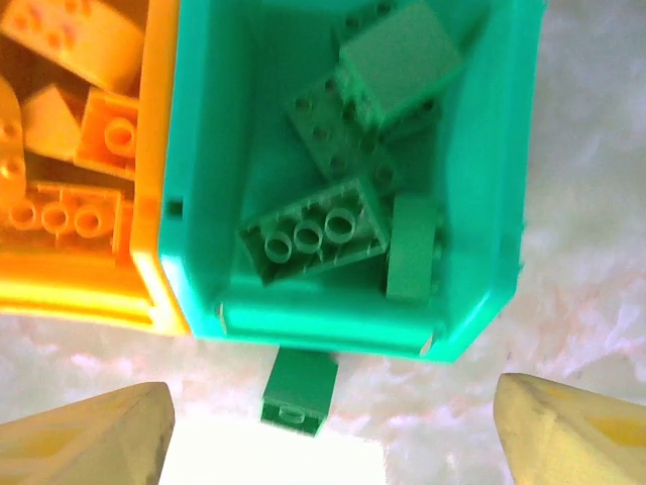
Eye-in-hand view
Query: Suppose someone at the camera is told the green brick located at [400, 63] is leftward of the green lego located at [297, 398]. Were they told the truth?
Result: no
Query: To stop the green lego located at [297, 398] from being pushed sideways into the green brick located at [400, 63], which side of the green lego located at [297, 398] should a stopper go on, left or right, as the camera sees it?
Result: right
